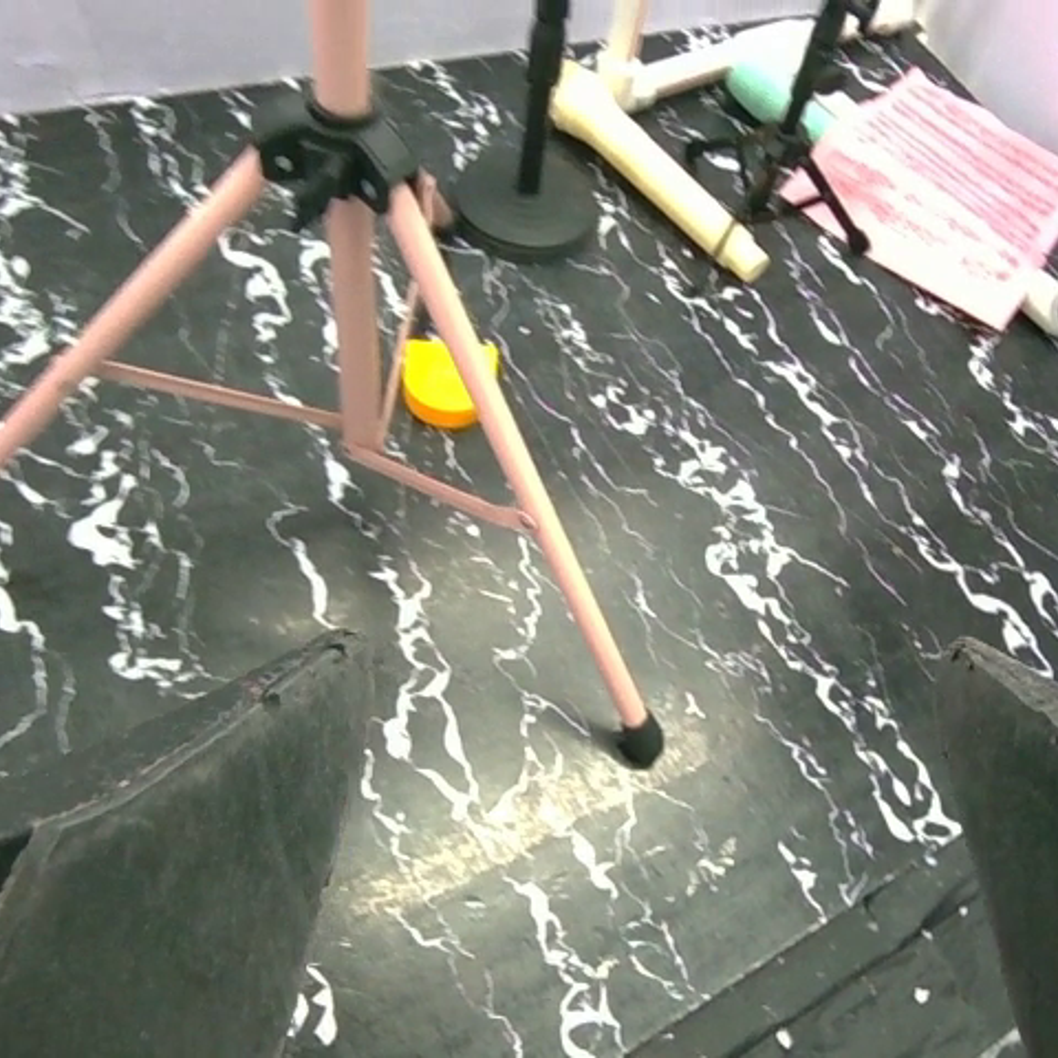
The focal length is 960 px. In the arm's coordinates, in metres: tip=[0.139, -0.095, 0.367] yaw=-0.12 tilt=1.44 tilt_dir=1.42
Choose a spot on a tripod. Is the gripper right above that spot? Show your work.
Tripod: at (329, 153)
Going straight down, the gripper lands at: (480, 968)
Error right in the picture: about -0.097 m
Error up in the picture: about 0.235 m
Picture right, in the arm's axes = (cos(yaw), sin(yaw)) = (cos(-0.12), sin(-0.12)) = (0.993, -0.120)
Picture up, in the arm's axes = (-sin(yaw), cos(yaw)) = (0.120, 0.993)
Move = error right * picture right + error up * picture up = -0.097 * (0.993, -0.120) + 0.235 * (0.120, 0.993) = (-0.068, 0.245) m
Target = tip + move = (0.139, -0.095) + (-0.068, 0.245) = (0.071, 0.150) m
Distance to move = sqrt((-0.068)^2 + 0.245^2) = 0.254 m
Lined up (within 0.02 m)? 0.254 >= 0.02, so no
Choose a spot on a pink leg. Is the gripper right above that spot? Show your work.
Pink leg: at (225, 208)
Going straight down, the gripper lands at: (480, 968)
Error right in the picture: about -0.136 m
Error up in the picture: about 0.234 m
Picture right, in the arm's axes = (cos(yaw), sin(yaw)) = (cos(-0.12), sin(-0.12)) = (0.993, -0.120)
Picture up, in the arm's axes = (-sin(yaw), cos(yaw)) = (0.120, 0.993)
Move = error right * picture right + error up * picture up = -0.136 * (0.993, -0.120) + 0.234 * (0.120, 0.993) = (-0.107, 0.249) m
Target = tip + move = (0.139, -0.095) + (-0.107, 0.249) = (0.032, 0.154) m
Distance to move = sqrt((-0.107)^2 + 0.249^2) = 0.271 m
Lined up (within 0.02 m)? 0.271 >= 0.02, so no
